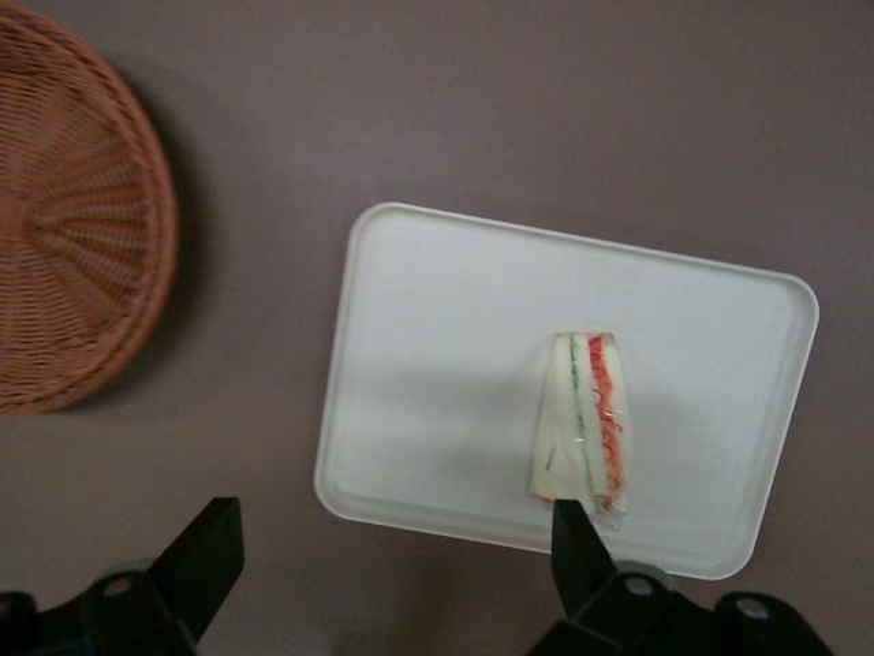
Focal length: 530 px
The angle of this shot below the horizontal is 82°.
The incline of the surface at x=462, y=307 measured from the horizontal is 0°.
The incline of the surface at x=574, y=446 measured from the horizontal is 36°.
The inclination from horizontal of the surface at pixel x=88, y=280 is 3°.
